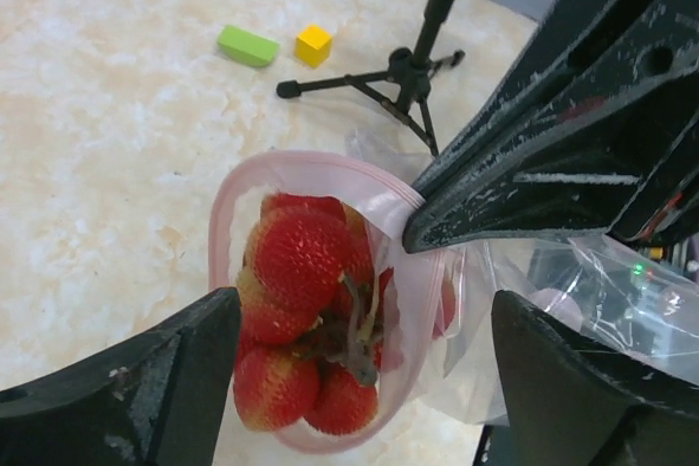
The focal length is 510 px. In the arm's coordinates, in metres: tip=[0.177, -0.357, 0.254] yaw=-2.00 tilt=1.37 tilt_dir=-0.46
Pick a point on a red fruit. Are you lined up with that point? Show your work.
Red fruit: pixel (274, 386)
Going straight down, the gripper lands at: (343, 344)
Gap right in the picture ~ -0.024 m
Gap up in the picture ~ -0.012 m
Picture right, in the arm's axes = (cos(yaw), sin(yaw)) = (cos(-2.00), sin(-2.00)) = (-0.416, -0.909)
Picture up, in the arm's axes = (-sin(yaw), cos(yaw)) = (0.909, -0.416)
Move = gap right * picture right + gap up * picture up = -0.024 * (-0.416, -0.909) + (-0.012) * (0.909, -0.416) = (-0.001, 0.027) m
Target = tip + move = (0.177, -0.357) + (-0.001, 0.027) = (0.176, -0.330) m
Distance to move = sqrt((-0.001)**2 + 0.027**2) = 0.027 m
Lined up (within 0.02 m)? 0.027 >= 0.02, so no
